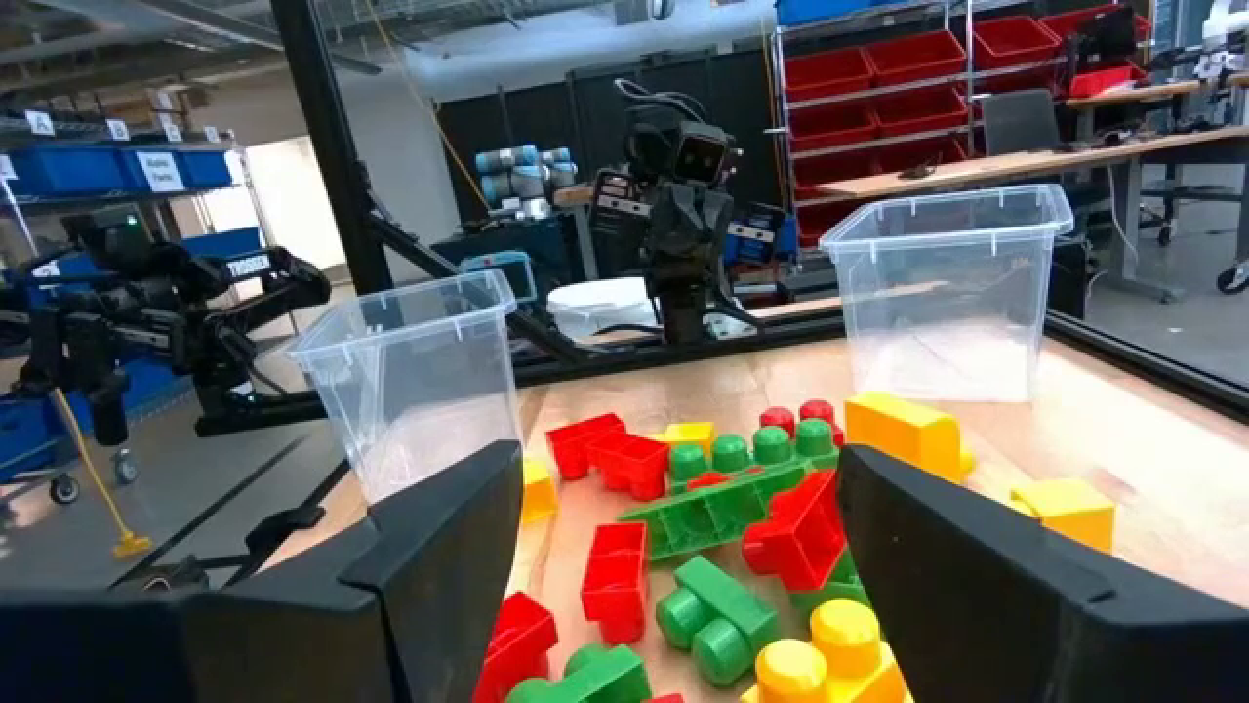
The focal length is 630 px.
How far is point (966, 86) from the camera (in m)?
4.25
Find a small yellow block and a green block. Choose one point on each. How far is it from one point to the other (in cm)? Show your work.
Small yellow block: pixel (539, 504), depth ~ 47.6 cm
Green block: pixel (717, 623), depth ~ 30.2 cm
Gap in the image plane ~ 11.1 cm
Depth gap = 47.6 - 30.2 = 17.4 cm
Distance = sqrt(gap in the image plane**2 + depth gap**2) = sqrt(11.1**2 + 17.4**2) = 20.6 cm
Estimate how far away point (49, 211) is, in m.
3.32
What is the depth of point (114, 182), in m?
3.46
